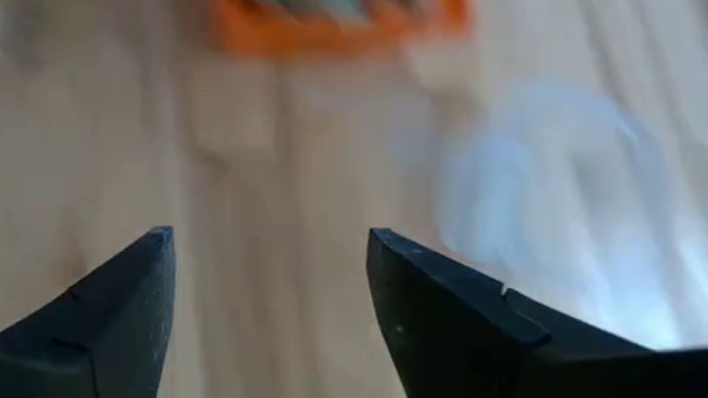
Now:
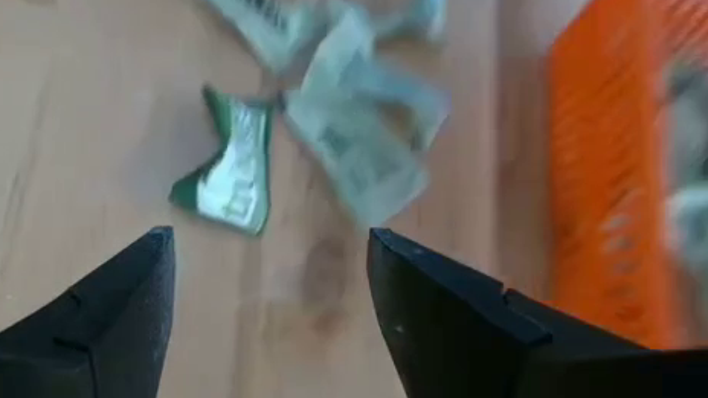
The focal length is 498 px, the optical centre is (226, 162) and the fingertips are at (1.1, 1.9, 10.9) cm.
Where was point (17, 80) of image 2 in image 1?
out of view
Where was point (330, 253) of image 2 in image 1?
[27, 14]
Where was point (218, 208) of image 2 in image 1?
out of view
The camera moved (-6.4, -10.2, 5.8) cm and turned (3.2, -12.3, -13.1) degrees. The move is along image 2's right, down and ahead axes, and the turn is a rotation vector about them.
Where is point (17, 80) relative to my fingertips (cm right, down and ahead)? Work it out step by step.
Match in image 1: out of view, so can't triangulate
Estimated depth ≈ 19.3 cm
Right of the camera = (x - centre x) · depth / focal length = (17 - 226) · 19.3 / 498 = -8.1 cm
Down from the camera = (y - centre y) · depth / focal length = (80 - 162) · 19.3 / 498 = -3.2 cm
From the fingertips = (right, down, depth) - fingertips = (-8.1, -3.2, 19.3) - (1.1, 1.9, 10.9) = (-9.2, -5.1, 8.4) cm
Is that point where the fingertips would close? no
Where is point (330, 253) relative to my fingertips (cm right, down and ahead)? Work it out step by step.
Match in image 1: (27, 14)
Lens distortion: small
With the camera's turn undone = (27, 14) rotated by (-3.2, 12.3, 13.1) degrees = (176, 24)
Parallax in y = 24 - 253 = -229 px
Pixels from centre = 24 - 162 = -138 px
Depth = (focal length · move down - pixels from centre · move ahead) / parallax = (498 · (-10.2) - (-138) · 5.8) / (-229) = (-5079.6 - (-800.4)) / (-229) = -4279.2 / (-229) = 18.7 cm
Right of the camera = (x - centre x) · depth / focal length = (330 - 226) · 18.7 / 498 = 3.9 cm
Down from the camera = (y - centre y) · depth / focal length = (253 - 162) · 18.7 / 498 = 3.4 cm
From the fingertips = (right, down, depth) - fingertips = (3.9, 3.4, 18.7) - (1.1, 1.9, 10.9) = (2.8, 1.5, 7.8) cm
Is that point where the fingertips would close? no
